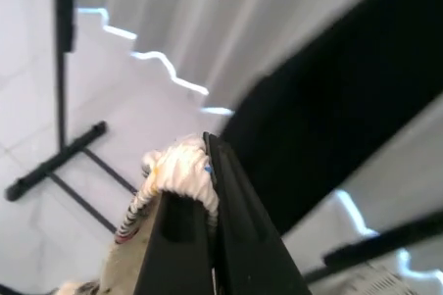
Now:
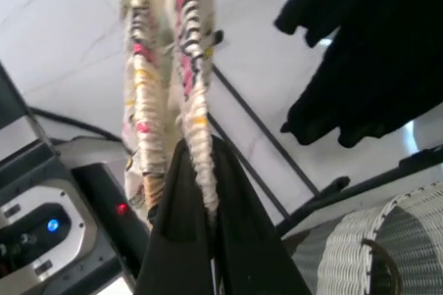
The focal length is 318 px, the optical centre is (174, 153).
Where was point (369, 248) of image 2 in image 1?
out of view
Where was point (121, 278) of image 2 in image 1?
out of view
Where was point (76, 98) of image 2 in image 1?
out of view
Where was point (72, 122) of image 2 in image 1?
out of view
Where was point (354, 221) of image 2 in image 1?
out of view
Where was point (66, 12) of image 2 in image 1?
out of view
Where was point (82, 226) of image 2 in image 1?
out of view
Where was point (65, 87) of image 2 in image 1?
out of view
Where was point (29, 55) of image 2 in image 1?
out of view
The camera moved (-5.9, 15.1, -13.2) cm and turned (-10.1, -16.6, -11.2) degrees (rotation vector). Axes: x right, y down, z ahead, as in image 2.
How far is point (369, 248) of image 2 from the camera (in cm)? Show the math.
Match in image 1: out of view, so can't triangulate
Depth ≈ 55.3 cm
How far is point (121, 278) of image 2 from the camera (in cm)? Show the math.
Match in image 1: out of view, so can't triangulate
Depth ≈ 46.1 cm
